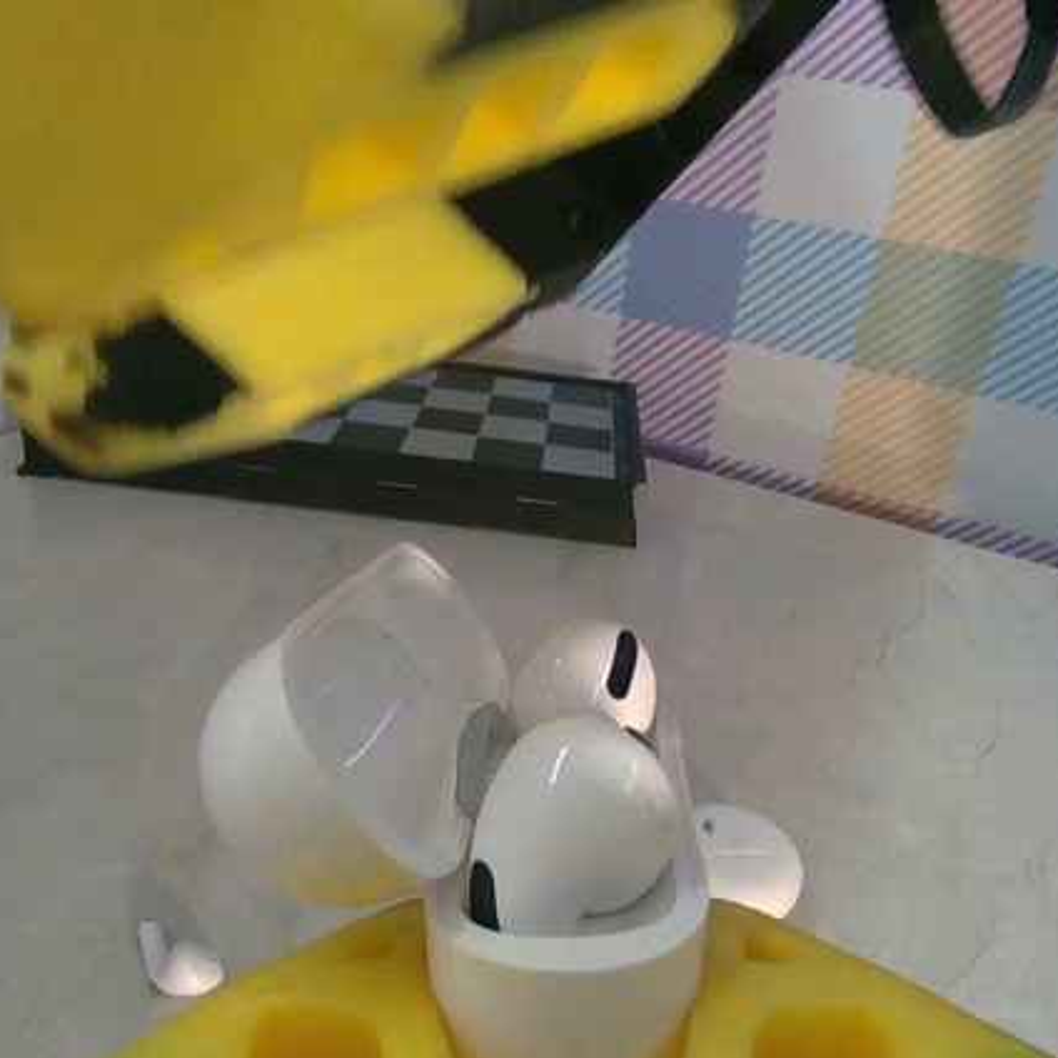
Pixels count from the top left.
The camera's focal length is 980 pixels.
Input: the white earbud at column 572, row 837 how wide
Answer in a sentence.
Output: In reality, the white earbud at column 572, row 837 is 14 mm wide.
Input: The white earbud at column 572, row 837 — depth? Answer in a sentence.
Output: Seen from the camera, the white earbud at column 572, row 837 lies at a depth of 65 mm.
